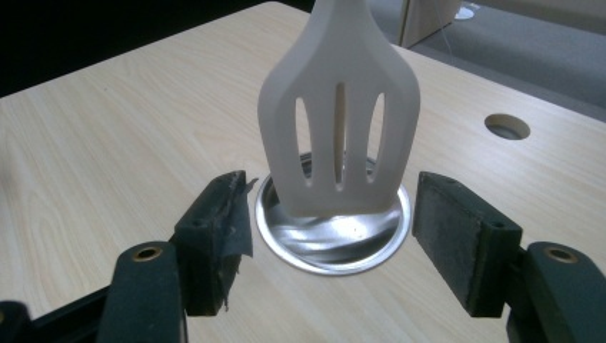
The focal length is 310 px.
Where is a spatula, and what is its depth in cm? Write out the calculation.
Location: (342, 67)
Edges: (257, 108), (418, 108)
Size in the image = 418 - 257 = 161 px
Physical size: about 7.1 cm
Depth = focal length * physical size / size in the image = 310 * 7.1 / 161 = 13.7 cm
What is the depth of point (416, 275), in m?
0.252
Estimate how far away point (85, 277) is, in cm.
26.4
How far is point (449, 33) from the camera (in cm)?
218.6
